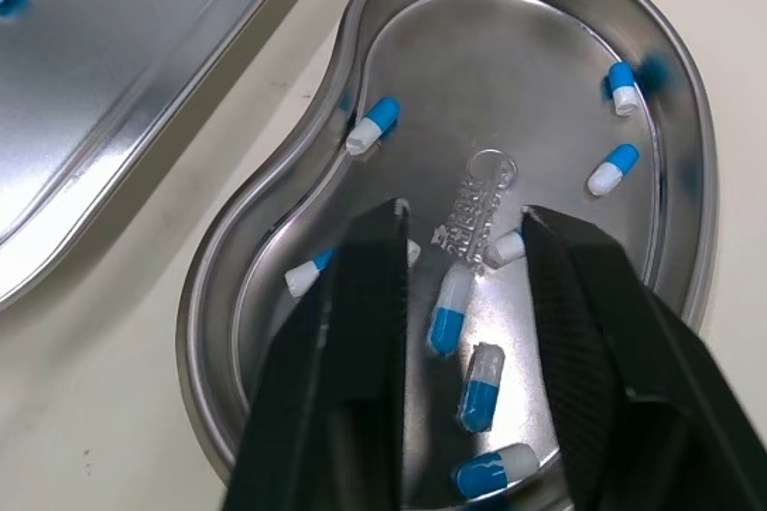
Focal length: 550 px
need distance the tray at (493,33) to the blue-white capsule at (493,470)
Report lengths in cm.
Roughly 13.2 cm.
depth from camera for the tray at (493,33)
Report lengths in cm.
Roughly 18.6 cm.
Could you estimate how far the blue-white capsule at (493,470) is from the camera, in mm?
Roughly 127 mm.
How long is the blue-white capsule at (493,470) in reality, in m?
Roughly 0.021 m.
